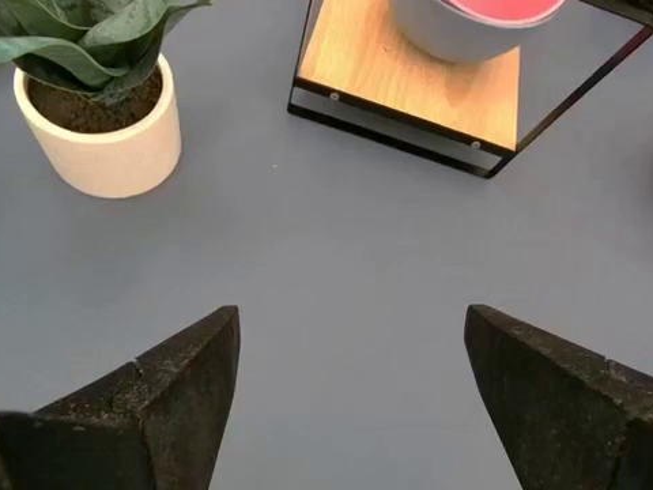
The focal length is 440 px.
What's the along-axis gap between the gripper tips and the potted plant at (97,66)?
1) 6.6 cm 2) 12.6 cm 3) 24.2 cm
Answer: 2
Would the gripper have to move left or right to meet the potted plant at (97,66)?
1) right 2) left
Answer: 2
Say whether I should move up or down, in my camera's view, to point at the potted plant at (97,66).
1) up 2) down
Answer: 1
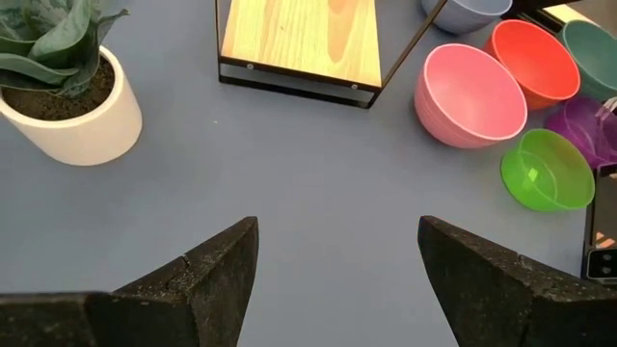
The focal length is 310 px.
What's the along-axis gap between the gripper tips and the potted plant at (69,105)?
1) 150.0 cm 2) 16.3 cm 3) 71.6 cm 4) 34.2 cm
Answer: 2
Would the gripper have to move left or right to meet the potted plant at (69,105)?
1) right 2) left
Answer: 2
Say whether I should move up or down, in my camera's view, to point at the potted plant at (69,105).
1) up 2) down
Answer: 1
